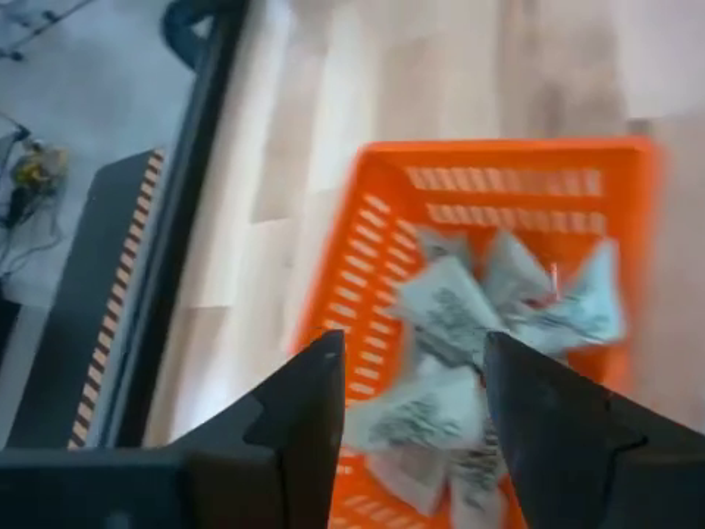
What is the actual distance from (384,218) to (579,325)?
9.6 centimetres

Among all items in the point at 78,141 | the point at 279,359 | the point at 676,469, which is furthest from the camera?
the point at 78,141

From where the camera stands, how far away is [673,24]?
208 millimetres

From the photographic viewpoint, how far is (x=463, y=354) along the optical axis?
0.181m

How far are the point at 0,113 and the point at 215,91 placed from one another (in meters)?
3.635

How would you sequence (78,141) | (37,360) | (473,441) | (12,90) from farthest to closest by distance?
(12,90) → (78,141) → (37,360) → (473,441)

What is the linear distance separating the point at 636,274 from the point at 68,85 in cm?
340.7

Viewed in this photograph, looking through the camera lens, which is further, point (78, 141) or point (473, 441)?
point (78, 141)

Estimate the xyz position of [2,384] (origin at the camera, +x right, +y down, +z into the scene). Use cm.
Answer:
(-147.3, 50.4, 204.3)

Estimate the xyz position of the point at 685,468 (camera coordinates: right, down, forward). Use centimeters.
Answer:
(3.4, 2.0, 4.6)

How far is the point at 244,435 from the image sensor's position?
0.201 feet

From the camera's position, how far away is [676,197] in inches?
7.16

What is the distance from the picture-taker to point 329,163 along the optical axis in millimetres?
291

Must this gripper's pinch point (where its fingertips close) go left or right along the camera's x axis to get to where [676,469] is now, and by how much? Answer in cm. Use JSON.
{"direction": "right", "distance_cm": 1.9}

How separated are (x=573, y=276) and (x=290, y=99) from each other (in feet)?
0.754

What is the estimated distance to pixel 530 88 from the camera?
0.772 ft

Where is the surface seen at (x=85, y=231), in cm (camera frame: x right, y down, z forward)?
(-115.9, -14.4, 211.3)

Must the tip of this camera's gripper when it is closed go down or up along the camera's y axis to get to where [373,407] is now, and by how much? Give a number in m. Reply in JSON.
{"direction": "down", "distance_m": 0.034}

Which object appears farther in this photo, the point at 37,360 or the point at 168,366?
the point at 37,360

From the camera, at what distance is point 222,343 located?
284mm

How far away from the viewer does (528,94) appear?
0.769 feet

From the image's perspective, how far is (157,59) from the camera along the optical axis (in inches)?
94.59

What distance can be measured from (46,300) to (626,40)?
7.888 ft

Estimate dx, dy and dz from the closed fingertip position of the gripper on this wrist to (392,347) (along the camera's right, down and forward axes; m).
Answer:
(0.004, 0.018, 0.109)

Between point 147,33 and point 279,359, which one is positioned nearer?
point 279,359

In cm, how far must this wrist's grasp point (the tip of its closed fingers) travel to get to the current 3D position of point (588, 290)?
7.2

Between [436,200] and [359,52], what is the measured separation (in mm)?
157
